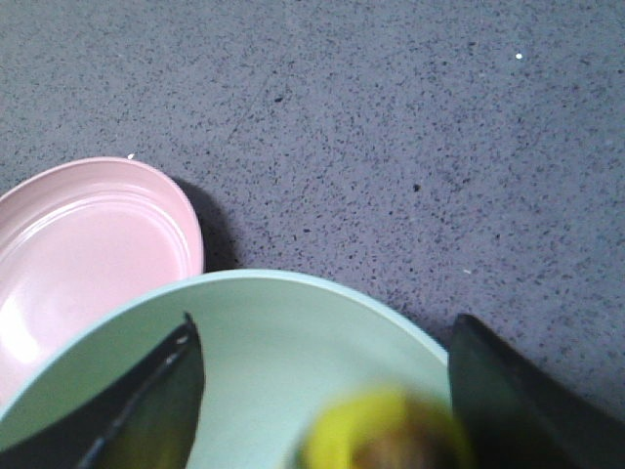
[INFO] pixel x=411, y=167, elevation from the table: 0.0 centimeters.
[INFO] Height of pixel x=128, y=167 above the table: 2.4 centimeters.
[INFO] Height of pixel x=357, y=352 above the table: 6.2 centimeters.
